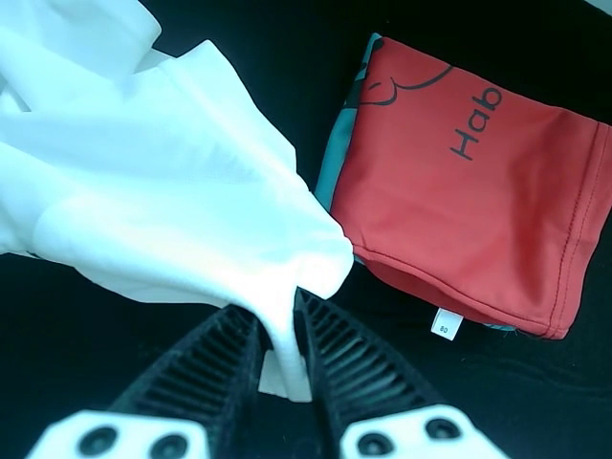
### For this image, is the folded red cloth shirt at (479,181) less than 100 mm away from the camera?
Nope

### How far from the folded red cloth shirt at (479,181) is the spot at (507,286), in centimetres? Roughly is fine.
6 cm

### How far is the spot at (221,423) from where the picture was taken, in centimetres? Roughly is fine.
8 cm

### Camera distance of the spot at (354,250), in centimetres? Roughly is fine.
22 cm

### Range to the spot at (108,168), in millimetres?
168 mm

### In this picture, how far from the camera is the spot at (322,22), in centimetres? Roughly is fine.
29 cm

